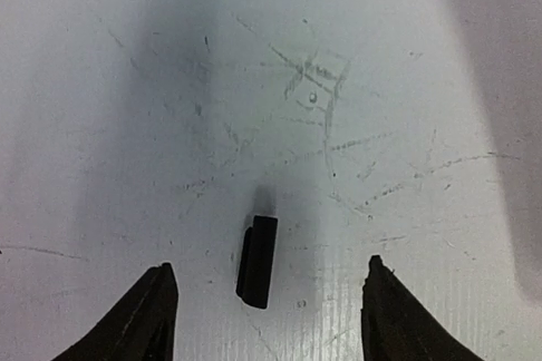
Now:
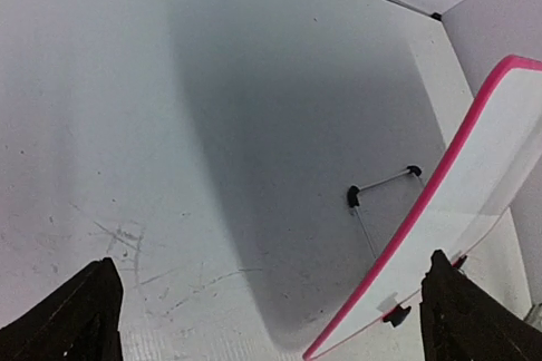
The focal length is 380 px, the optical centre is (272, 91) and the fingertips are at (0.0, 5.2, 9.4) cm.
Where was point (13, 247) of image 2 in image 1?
[141, 75]
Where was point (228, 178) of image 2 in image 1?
[478, 15]
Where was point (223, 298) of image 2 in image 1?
[459, 194]
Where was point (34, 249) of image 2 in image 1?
[170, 78]
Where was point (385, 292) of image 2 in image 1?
out of view
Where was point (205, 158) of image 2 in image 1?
out of view
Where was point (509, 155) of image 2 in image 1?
out of view
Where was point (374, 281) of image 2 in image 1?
out of view
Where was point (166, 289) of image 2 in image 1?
[371, 163]
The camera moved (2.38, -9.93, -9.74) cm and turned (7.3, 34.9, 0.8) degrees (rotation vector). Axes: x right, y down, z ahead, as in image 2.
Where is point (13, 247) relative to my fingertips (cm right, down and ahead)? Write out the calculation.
In image 1: (141, 75)
Lens distortion: too large to triangulate
Depth by eye ~ 21.4 cm
Right of the camera ~ -18.7 cm
Down from the camera ~ 11.3 cm
Offset = (right, down, depth) - fingertips = (-18.7, 11.3, 21.4) - (0.0, 5.2, 9.4) = (-18.7, 6.1, 12.0) cm
Would the fingertips close on that exact spot? no
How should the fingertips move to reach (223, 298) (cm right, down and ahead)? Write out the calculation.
In image 1: (459, 194)
Lens distortion: too large to triangulate
Depth by eye ~ 28.9 cm
Right of the camera ~ -4.2 cm
Down from the camera ~ 17.6 cm
Offset = (right, down, depth) - fingertips = (-4.2, 17.6, 28.9) - (0.0, 5.2, 9.4) = (-4.2, 12.4, 19.5) cm
Would the fingertips close on that exact spot? no
